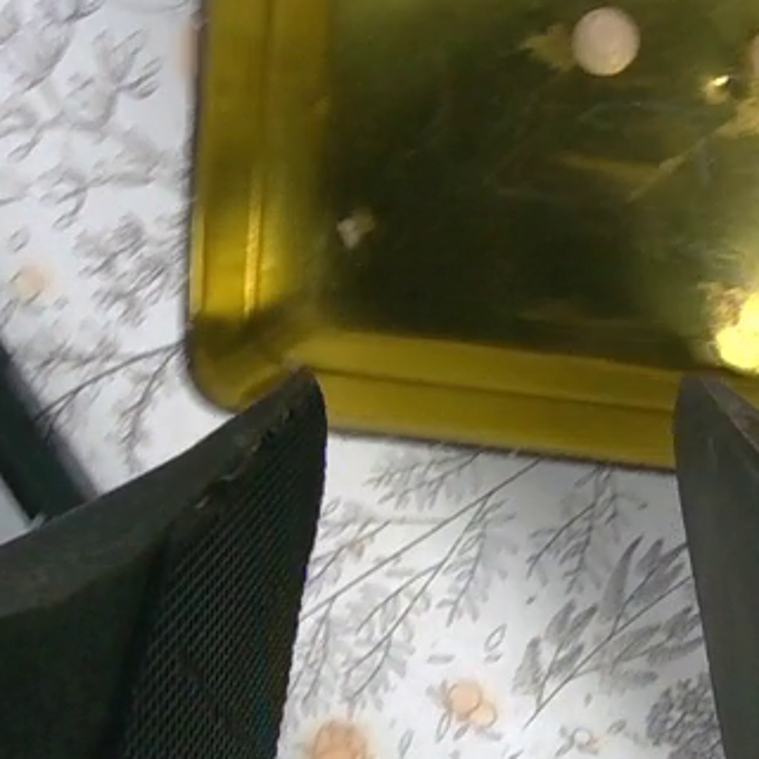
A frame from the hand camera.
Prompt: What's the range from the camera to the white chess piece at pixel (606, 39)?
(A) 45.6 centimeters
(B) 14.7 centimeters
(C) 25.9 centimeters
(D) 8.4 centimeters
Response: C

